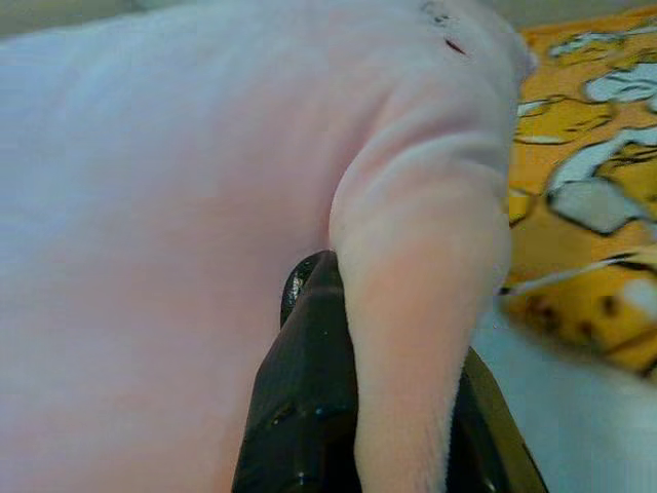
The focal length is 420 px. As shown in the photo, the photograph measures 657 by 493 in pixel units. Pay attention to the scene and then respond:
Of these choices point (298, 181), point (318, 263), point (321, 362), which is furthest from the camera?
point (298, 181)

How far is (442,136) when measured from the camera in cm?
10.2

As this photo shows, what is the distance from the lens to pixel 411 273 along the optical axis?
0.211 feet

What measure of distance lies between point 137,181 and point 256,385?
2.97 inches

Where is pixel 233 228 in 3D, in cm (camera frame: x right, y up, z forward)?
(-2.5, 0.4, 11.2)

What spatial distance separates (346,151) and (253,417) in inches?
2.85

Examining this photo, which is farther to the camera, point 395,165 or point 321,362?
point 395,165

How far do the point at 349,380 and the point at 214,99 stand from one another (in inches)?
3.82

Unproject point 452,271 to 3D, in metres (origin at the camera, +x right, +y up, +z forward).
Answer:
(0.019, -0.005, 0.065)

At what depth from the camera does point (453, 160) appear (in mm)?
93

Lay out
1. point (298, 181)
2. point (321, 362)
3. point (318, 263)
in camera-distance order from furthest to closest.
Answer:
1. point (298, 181)
2. point (318, 263)
3. point (321, 362)

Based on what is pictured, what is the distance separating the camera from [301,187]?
0.113 m

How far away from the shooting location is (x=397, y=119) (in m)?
0.108

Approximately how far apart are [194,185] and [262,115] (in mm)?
28

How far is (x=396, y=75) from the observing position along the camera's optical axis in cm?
11.8

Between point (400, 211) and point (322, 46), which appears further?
point (322, 46)

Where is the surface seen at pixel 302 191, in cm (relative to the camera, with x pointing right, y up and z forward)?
(-0.7, 1.4, 11.2)

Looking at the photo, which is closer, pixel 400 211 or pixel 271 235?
pixel 400 211

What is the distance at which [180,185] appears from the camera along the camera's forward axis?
0.115 m

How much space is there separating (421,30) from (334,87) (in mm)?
36

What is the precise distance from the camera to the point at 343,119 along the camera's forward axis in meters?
0.115

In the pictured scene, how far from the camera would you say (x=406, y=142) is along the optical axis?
0.101 meters
